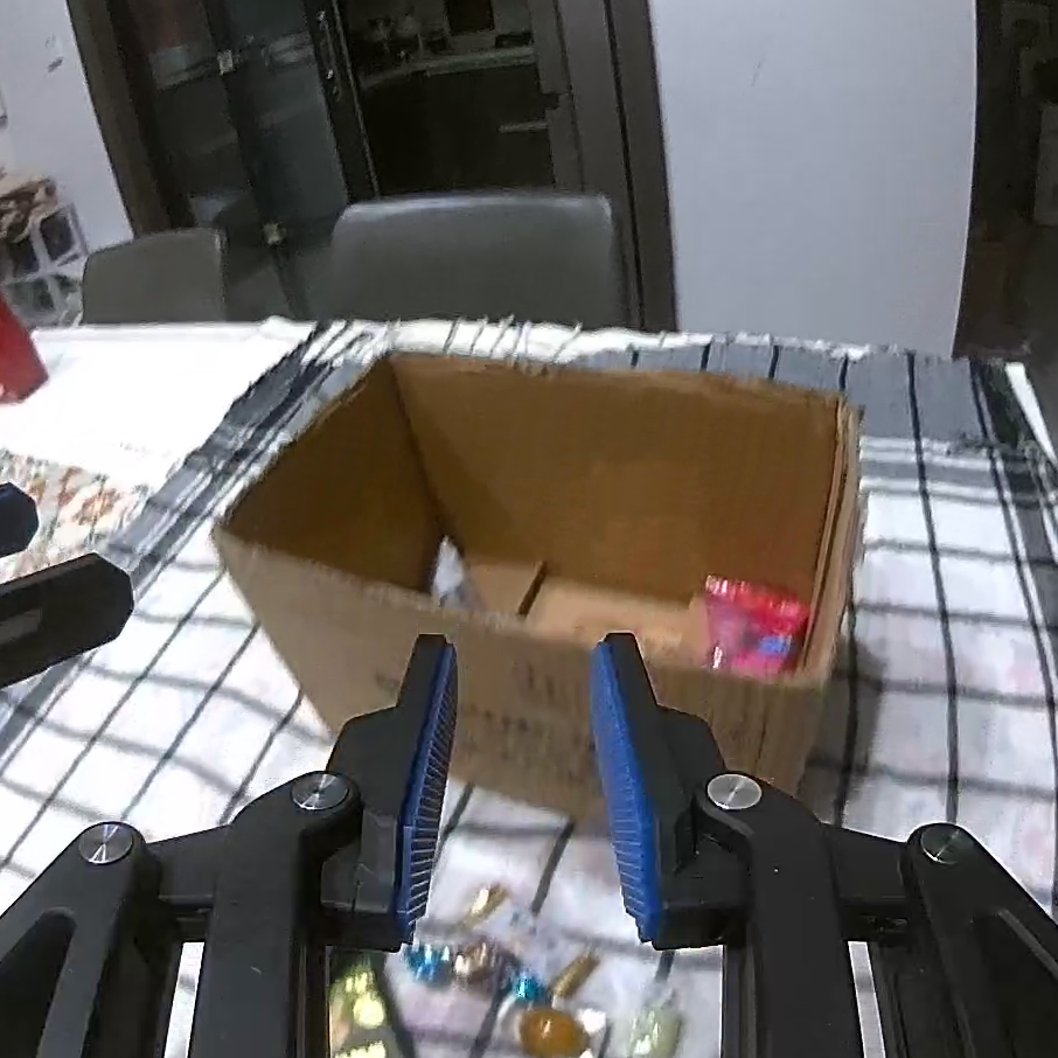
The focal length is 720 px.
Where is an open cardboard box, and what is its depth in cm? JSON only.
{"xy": [325, 604], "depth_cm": 25.0}
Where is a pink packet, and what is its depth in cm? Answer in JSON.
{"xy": [752, 621], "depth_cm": 34.2}
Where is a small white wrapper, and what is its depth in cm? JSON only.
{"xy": [449, 572], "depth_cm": 40.4}
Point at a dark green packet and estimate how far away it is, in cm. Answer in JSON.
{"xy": [367, 1035], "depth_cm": 21.6}
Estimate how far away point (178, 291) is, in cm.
90.4
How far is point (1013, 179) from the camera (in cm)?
257.3
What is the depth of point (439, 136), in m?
3.366
